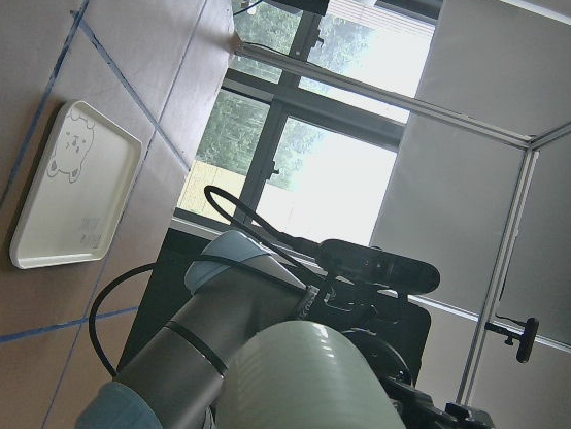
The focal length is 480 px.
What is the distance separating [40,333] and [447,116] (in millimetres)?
1148

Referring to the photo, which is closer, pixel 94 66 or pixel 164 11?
pixel 94 66

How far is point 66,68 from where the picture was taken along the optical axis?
1.857ft

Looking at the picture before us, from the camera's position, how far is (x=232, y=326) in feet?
1.465

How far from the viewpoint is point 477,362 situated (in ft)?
4.326

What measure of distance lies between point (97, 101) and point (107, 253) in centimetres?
34.4

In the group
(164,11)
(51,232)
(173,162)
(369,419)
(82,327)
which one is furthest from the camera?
(173,162)

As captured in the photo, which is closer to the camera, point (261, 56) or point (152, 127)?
point (152, 127)

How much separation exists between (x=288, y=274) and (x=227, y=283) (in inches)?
2.41

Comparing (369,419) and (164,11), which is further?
(164,11)

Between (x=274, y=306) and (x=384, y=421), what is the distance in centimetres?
29.2

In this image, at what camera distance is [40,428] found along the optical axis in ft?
2.824

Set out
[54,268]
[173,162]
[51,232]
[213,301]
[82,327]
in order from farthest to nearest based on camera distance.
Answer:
[173,162] > [82,327] > [54,268] > [51,232] > [213,301]

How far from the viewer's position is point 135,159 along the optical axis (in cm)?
87.4

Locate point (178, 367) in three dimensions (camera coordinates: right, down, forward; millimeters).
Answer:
(-92, 132, 413)

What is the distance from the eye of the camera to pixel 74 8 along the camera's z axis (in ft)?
1.782

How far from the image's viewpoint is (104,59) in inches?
25.58

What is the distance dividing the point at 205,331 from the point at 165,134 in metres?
0.682

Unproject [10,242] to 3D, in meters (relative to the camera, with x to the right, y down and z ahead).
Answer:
(-0.326, 0.034, 0.568)

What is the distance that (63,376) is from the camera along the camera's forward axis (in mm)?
885

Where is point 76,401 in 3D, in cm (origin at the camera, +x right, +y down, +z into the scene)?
(-44.4, 39.8, 101.5)

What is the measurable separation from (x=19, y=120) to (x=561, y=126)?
1264 millimetres

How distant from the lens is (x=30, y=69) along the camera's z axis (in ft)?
1.636
